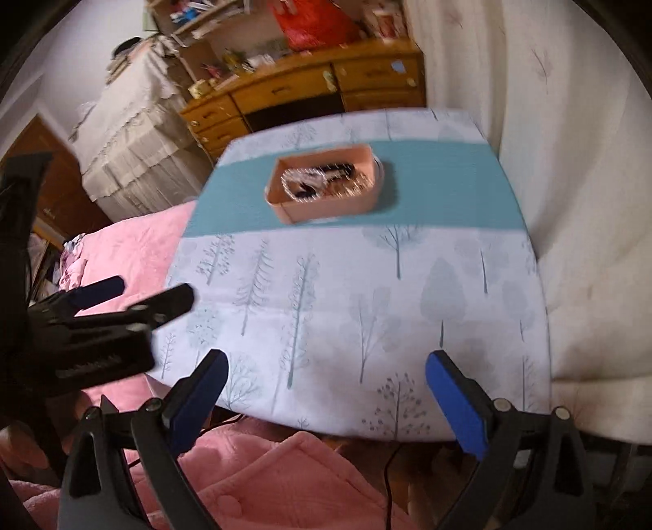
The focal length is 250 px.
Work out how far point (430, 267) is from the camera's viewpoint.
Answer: Approximately 31.4cm
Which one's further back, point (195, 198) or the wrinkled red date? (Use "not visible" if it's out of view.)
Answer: not visible
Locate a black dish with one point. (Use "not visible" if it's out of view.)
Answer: not visible
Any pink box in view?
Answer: Yes
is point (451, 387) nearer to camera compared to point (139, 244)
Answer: Yes
